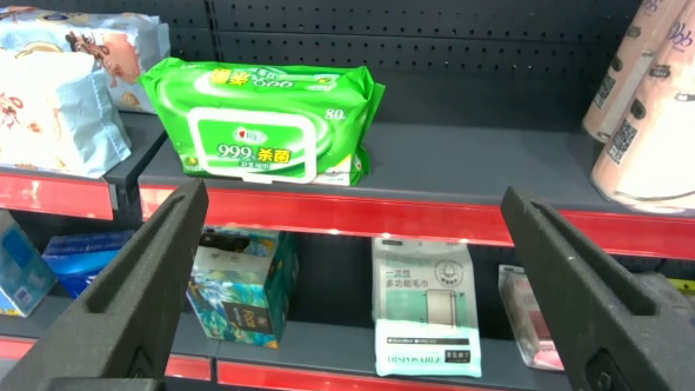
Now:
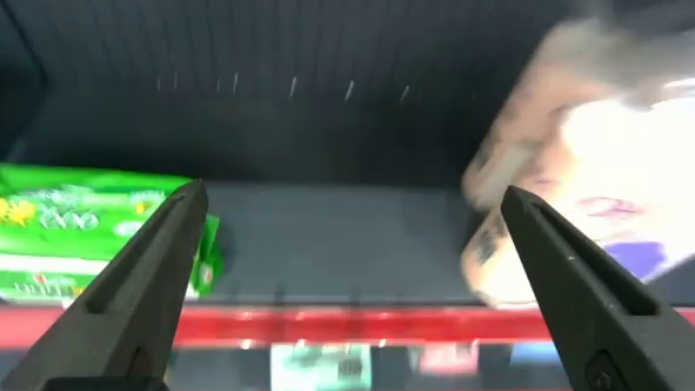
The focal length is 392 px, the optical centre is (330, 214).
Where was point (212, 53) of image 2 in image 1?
[348, 36]
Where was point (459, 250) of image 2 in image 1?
[588, 168]
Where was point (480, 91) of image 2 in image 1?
[587, 62]
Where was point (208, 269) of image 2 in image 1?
[359, 160]
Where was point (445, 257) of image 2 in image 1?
[569, 175]
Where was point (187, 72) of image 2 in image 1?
[326, 54]
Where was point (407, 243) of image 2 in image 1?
[532, 165]
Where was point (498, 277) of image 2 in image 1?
[636, 170]
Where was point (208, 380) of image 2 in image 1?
[313, 355]
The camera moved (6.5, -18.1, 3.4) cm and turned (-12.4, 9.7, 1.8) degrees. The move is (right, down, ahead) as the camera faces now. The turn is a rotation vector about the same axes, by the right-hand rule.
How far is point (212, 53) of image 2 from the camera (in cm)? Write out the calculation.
Match in image 1: (348, 36)
Lens distortion: small
With the camera's turn undone = (348, 36) rotated by (12.4, -9.7, -1.8) degrees = (271, -81)
Parallax in y = -81 − 53 = -134 px
Pixels from centre = -81 − 214 = -295 px
Depth = (focal length × move down − pixels from centre × move ahead) ÷ parallax = (392 × (-18.1) − (-295) × 3.4) ÷ (-134) = (-7095.2 − (-1003)) ÷ (-134) = -6092.2 ÷ (-134) = 45.5 cm
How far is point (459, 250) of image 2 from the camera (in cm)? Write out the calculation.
Match in image 1: (588, 168)
Lens distortion: small
With the camera's turn undone = (588, 168) rotated by (12.4, -9.7, -1.8) degrees = (509, 80)
Parallax in y = 80 − 250 = -170 px
Pixels from centre = 80 − 214 = -134 px
Depth = (focal length × move down − pixels from centre × move ahead) ÷ parallax = (392 × (-18.1) − (-134) × 3.4) ÷ (-170) = (-7095.2 − (-455.6)) ÷ (-170) = -6639.6 ÷ (-170) = 39.1 cm
